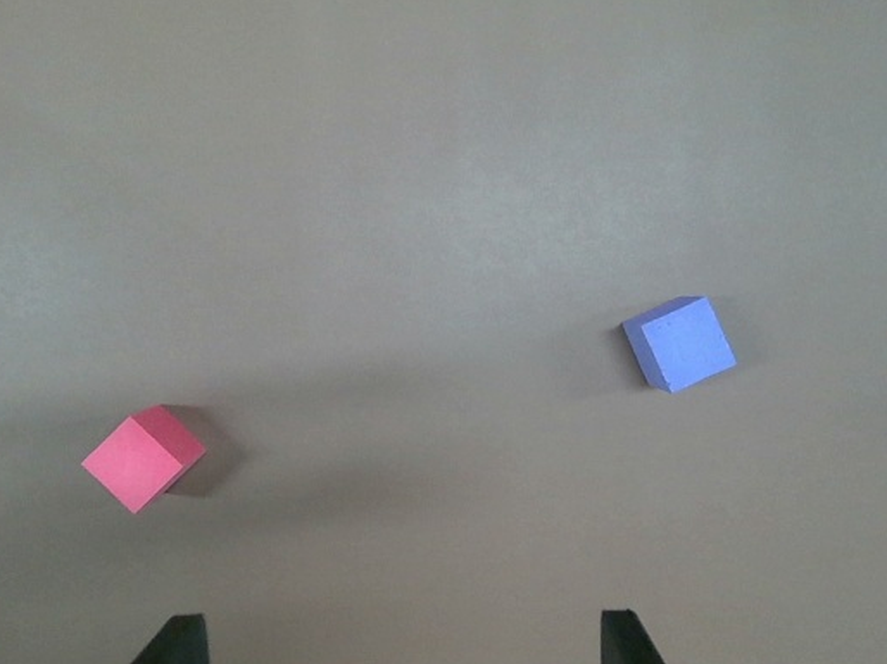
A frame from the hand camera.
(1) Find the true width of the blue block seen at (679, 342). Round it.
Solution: 3 inches
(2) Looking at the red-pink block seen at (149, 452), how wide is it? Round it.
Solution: 3 inches
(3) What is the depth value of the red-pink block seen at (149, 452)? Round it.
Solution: 21 inches
